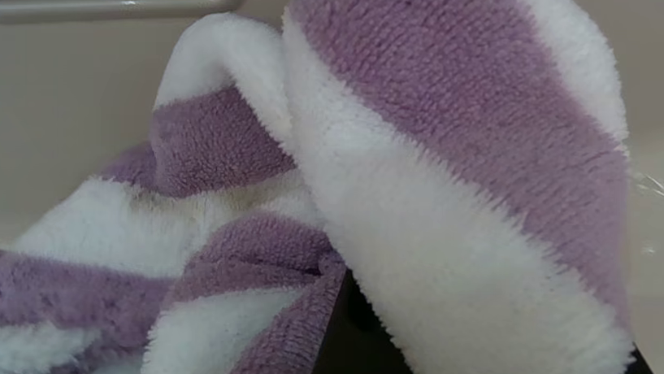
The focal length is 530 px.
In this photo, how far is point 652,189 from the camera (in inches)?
7.44

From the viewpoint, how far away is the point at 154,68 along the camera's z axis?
178mm

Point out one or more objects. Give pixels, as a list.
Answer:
- purple-and-white striped towel [405, 166]

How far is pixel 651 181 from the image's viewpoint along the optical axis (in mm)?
190

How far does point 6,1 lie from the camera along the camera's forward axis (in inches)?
6.32
